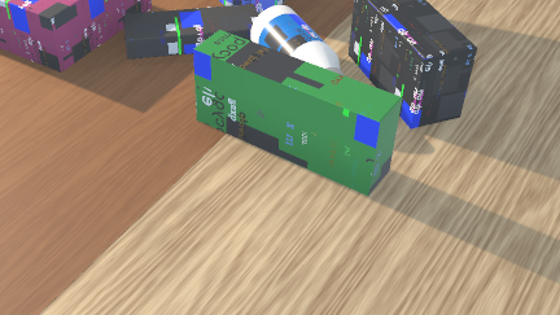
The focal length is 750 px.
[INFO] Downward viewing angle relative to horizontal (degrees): 41
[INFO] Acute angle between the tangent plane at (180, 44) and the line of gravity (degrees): 0
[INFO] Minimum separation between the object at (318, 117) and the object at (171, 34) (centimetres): 6.9
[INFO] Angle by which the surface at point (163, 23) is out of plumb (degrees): 90
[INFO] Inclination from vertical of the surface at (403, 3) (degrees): 90
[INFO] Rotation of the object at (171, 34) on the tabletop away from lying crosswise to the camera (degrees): 11
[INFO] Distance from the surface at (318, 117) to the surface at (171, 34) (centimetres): 18.7
